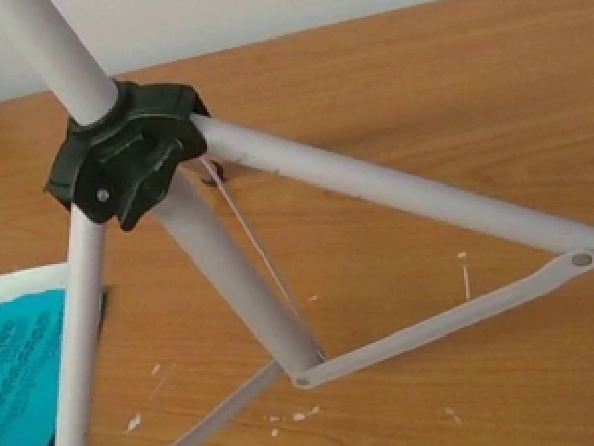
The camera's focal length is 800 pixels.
The distance between the lens and the point at <363, 108> is 23.4 inches.
The point at <491, 203> appears at a camera distance of 11.7 inches.
From the point at <491, 203> to the point at <215, 309> it is 10.6 inches.
The point at <215, 309> appears at a camera distance of 20.8 inches.
The point at <313, 248> has a depth from the camera of 20.7 inches.
Relative to the camera, the point at <19, 31> sits at a depth of 9.6 inches.
